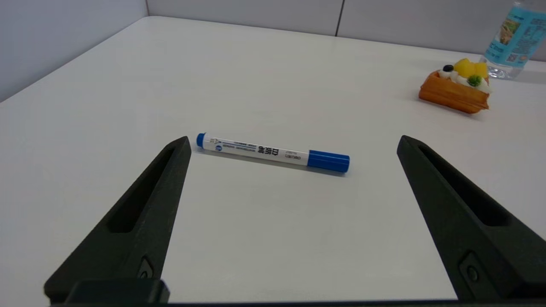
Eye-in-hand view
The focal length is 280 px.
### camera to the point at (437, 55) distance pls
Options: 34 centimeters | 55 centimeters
55 centimeters

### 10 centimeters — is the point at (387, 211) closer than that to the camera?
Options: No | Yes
No

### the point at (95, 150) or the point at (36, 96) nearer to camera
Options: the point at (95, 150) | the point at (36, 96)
the point at (95, 150)

